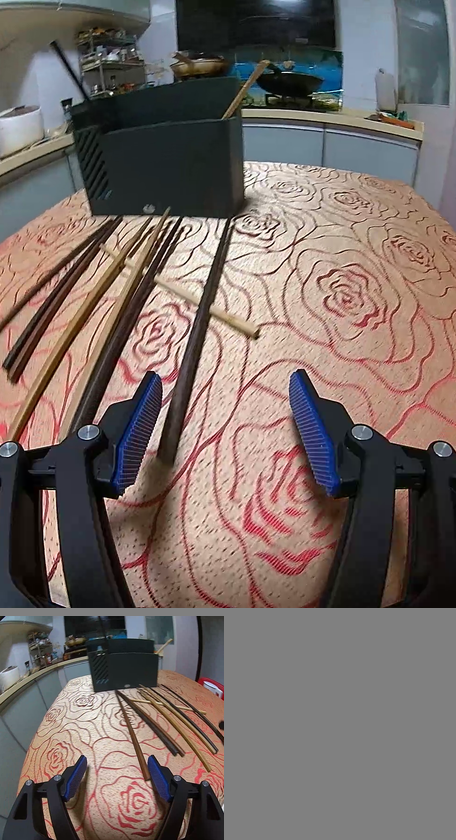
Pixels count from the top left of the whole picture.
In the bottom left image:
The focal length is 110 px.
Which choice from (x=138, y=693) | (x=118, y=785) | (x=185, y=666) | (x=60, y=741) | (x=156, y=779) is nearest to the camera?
(x=156, y=779)

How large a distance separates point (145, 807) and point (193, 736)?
13.9cm

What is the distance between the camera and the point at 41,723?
222 millimetres

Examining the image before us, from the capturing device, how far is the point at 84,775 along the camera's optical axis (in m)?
0.120

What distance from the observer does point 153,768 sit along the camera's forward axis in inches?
3.74

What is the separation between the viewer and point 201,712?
0.616 feet

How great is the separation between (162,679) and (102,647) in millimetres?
289

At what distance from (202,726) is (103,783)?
0.211 m

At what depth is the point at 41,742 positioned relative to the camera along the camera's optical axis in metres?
0.170

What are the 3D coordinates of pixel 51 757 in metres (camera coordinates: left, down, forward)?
(0.096, 0.045, 0.144)

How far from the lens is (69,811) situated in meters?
0.084

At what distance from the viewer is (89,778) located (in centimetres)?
11.7

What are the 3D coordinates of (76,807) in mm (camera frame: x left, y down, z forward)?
(40, 87, 88)

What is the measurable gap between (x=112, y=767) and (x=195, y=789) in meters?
0.098

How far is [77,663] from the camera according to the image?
93.9 cm

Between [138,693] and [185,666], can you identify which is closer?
[138,693]

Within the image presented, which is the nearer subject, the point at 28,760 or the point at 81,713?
the point at 28,760
